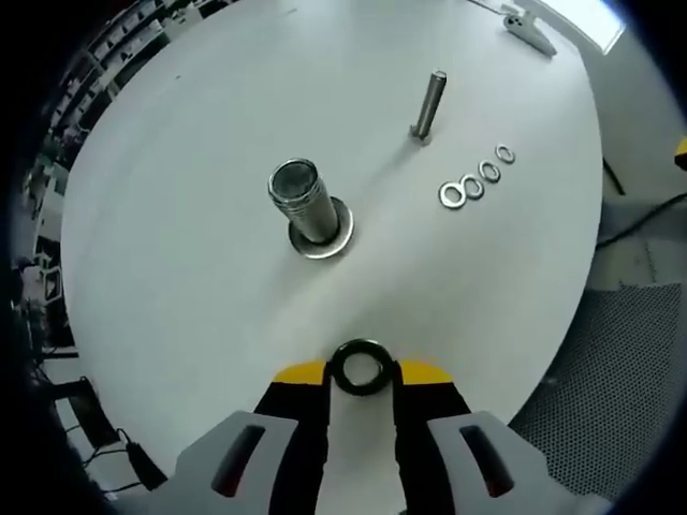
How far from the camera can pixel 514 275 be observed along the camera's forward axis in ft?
0.422

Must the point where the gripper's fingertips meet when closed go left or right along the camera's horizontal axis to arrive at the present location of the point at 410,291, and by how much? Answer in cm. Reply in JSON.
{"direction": "right", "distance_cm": 3.3}

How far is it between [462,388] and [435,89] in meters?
0.179

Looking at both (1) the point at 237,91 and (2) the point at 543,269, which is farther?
(1) the point at 237,91

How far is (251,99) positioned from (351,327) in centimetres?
21.5

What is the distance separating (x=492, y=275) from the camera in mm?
129

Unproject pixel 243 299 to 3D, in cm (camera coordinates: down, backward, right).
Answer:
(2.4, -12.9, -7.3)

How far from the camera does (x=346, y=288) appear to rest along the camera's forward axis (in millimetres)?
130

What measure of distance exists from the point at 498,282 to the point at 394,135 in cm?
12.4

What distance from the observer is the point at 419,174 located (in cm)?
14.0

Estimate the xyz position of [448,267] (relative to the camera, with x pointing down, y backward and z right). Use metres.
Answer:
(0.003, -0.130, 0.054)

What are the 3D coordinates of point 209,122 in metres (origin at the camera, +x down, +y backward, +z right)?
(-0.134, -0.154, -0.143)

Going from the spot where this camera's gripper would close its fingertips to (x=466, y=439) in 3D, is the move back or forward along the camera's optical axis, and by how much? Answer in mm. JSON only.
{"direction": "back", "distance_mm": 76}

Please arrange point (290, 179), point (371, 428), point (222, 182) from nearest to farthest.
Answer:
point (290, 179) < point (371, 428) < point (222, 182)

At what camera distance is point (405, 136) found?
14.4cm

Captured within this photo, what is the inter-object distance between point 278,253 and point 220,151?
4.28 inches

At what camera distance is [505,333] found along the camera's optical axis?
12.3cm

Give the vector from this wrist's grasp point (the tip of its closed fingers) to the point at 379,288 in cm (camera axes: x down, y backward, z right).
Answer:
(-3.6, -0.5, 1.5)

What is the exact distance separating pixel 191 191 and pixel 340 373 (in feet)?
0.578

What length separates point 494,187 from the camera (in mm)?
138

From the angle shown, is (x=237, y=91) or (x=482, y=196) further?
(x=237, y=91)

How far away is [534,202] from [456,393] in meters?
0.156

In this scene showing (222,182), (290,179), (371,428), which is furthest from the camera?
(222,182)

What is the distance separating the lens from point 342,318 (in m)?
0.127

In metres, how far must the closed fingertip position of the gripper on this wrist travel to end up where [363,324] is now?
0.016

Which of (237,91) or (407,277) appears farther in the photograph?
(237,91)

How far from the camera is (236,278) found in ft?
0.431
